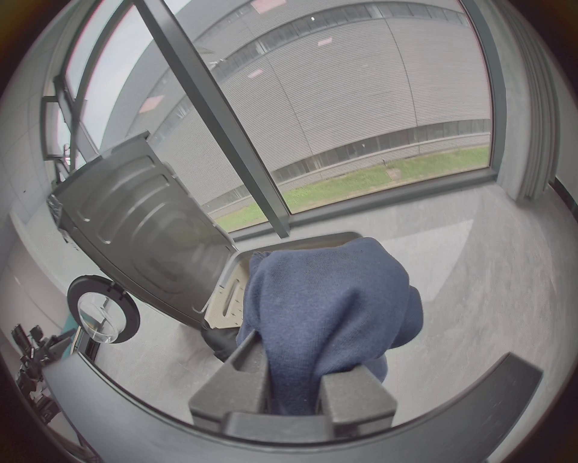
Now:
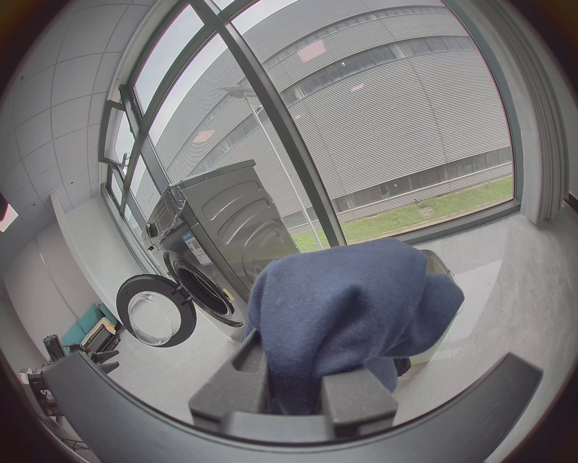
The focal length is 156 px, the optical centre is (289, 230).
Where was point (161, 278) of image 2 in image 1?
[94, 277]
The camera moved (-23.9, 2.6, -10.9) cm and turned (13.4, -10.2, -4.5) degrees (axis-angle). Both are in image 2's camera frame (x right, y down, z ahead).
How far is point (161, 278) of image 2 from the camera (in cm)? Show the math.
In image 1: (94, 277)
Lens distortion: too large to triangulate
Estimated depth ≈ 62.3 cm
